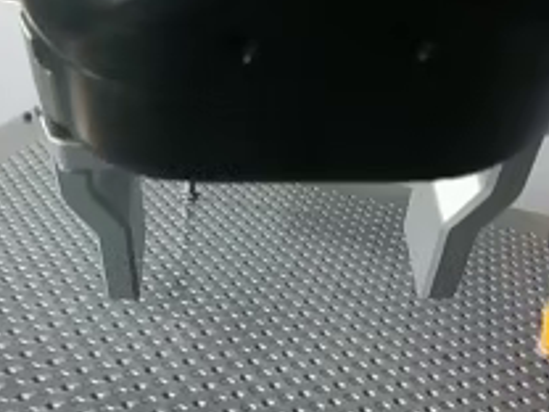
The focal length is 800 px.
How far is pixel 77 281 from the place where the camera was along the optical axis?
60.8 centimetres

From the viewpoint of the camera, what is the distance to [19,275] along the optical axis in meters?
0.60

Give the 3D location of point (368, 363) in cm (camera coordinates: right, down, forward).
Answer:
(6.6, 11.1, 56.7)

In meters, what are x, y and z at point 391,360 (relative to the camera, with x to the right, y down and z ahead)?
(0.084, 0.111, 0.576)

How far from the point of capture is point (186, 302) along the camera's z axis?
0.60 m

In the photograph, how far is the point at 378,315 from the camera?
0.63 m

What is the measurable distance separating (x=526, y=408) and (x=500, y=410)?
0.85 inches

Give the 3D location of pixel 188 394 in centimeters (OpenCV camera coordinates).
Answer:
(-5.4, 12.0, 50.2)

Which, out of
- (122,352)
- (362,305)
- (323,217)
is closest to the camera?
(122,352)

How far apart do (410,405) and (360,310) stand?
0.391 feet

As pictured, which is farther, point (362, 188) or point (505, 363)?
point (362, 188)

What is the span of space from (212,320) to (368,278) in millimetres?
161

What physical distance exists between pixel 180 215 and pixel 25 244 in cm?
15.6

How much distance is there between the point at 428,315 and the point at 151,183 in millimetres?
314

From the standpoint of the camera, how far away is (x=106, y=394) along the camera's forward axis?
1.600 ft

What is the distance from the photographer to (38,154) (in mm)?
834

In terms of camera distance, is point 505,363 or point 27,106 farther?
point 27,106

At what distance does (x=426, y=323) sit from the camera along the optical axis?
0.63 m

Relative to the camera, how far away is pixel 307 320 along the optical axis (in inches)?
23.83

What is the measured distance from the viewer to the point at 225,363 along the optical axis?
0.54 m

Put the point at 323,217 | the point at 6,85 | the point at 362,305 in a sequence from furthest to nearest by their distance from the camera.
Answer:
the point at 6,85 → the point at 323,217 → the point at 362,305

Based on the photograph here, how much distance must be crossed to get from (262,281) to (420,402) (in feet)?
0.57

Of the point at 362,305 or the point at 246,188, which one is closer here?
the point at 362,305
